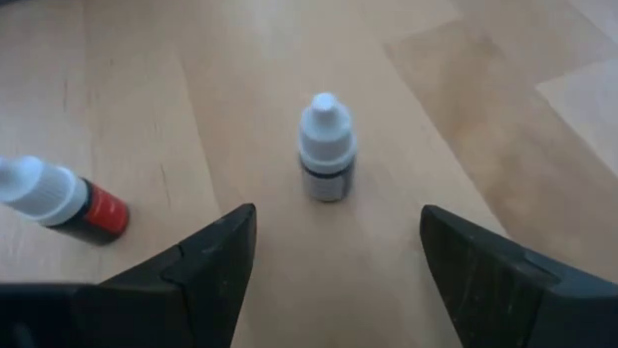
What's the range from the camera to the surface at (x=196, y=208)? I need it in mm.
127
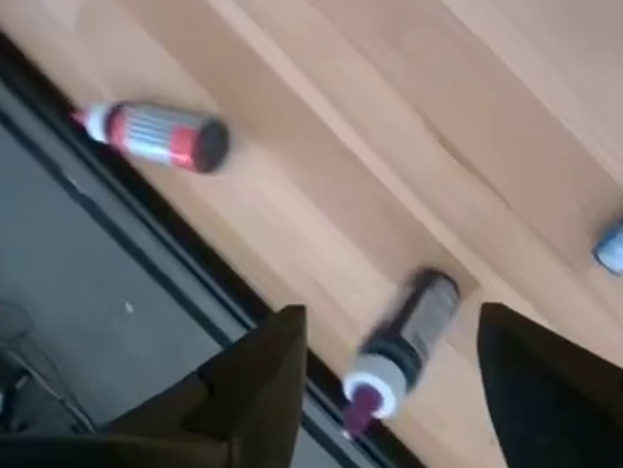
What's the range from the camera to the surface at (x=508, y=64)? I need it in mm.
250
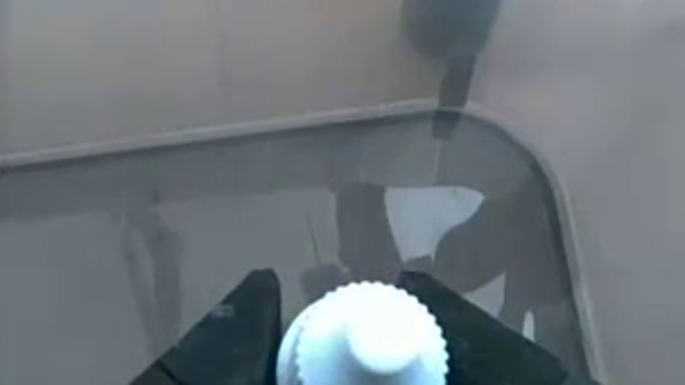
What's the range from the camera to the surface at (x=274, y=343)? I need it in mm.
91
